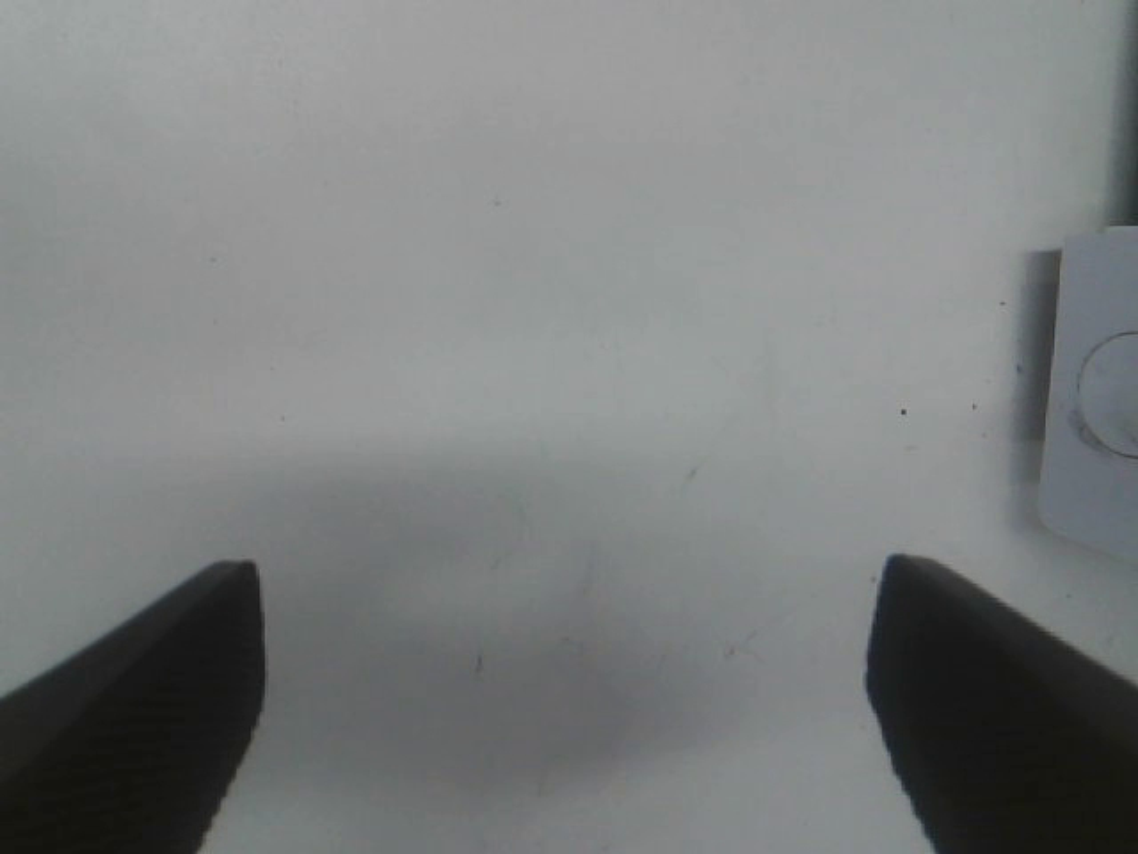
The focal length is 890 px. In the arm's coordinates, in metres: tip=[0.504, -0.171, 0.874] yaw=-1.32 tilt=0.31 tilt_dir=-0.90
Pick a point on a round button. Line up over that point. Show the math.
Round button: pixel (1108, 381)
Where the gripper would land: (424, 402)
Offset right in the picture ≈ 0.194 m
Offset up in the picture ≈ 0.003 m
Picture right, in the arm's axes = (cos(yaw), sin(yaw)) = (cos(-1.32), sin(-1.32)) = (0.248, -0.969)
Picture up, in the arm's axes = (-sin(yaw), cos(yaw)) = (0.969, 0.248)
Move = offset right × picture right + offset up × picture up = 0.194 × (0.248, -0.969) + 0.003 × (0.969, 0.248) = (0.051, -0.187) m
New position = tip + move = (0.504, -0.171) + (0.051, -0.187) = (0.555, -0.358) m
Length of the move = √(0.051² + (-0.187)²) = 0.194 m
Lined up before moving (within 0.02 m)? 0.194 ≥ 0.02, so no
